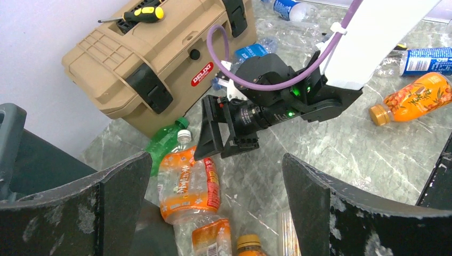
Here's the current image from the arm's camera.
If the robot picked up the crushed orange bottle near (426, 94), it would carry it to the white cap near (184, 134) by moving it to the left in the frame.
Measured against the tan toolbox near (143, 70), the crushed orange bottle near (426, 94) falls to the right in the image.
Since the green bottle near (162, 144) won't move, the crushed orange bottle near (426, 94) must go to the left in the image to meet it.
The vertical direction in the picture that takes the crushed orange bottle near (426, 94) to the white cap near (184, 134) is down.
